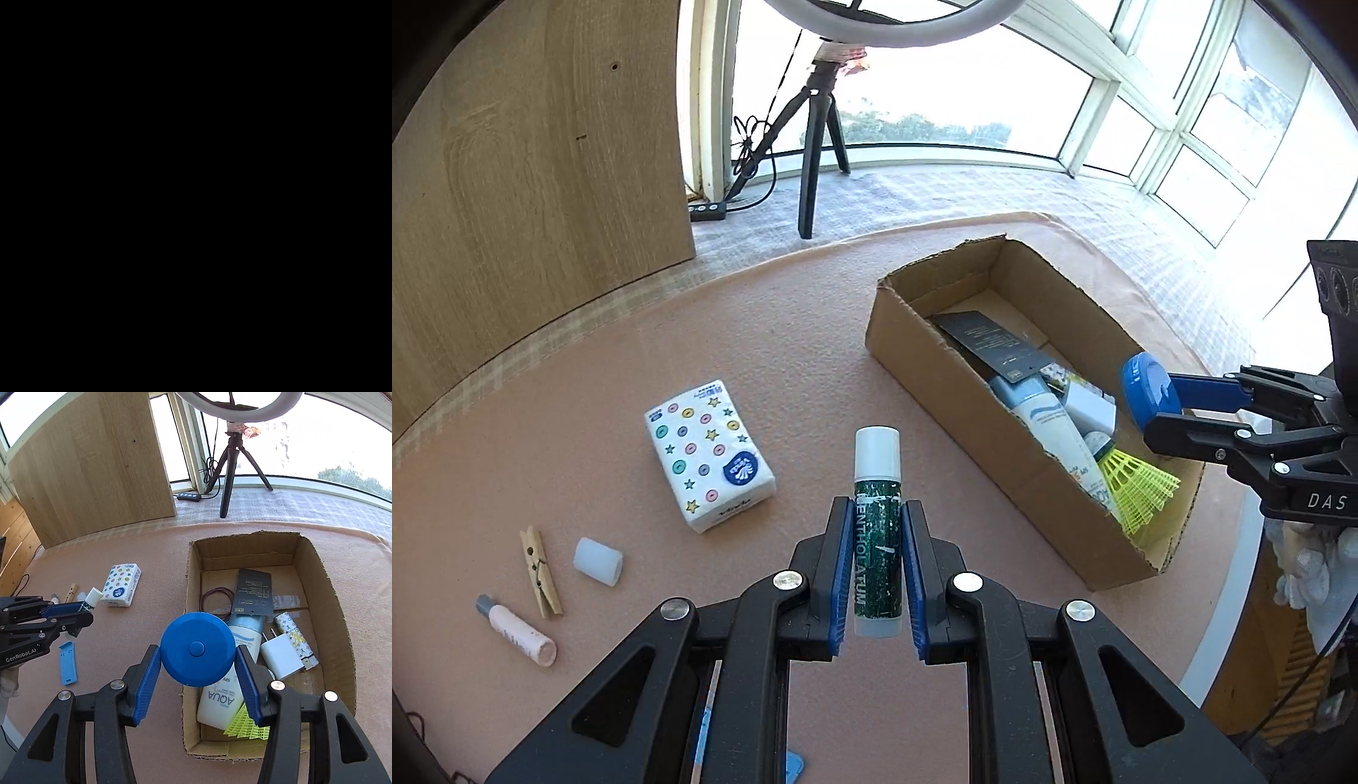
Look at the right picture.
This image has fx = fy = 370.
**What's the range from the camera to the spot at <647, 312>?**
approximately 25.9 centimetres

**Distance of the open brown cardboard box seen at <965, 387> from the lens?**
approximately 20.7 centimetres

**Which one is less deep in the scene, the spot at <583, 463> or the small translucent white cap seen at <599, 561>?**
the small translucent white cap seen at <599, 561>

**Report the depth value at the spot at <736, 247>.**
approximately 32.3 centimetres

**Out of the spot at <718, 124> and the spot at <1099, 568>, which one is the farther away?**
the spot at <718, 124>

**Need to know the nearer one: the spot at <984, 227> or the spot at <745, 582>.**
the spot at <745, 582>

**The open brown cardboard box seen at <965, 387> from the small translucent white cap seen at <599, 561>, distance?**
approximately 23.5 centimetres

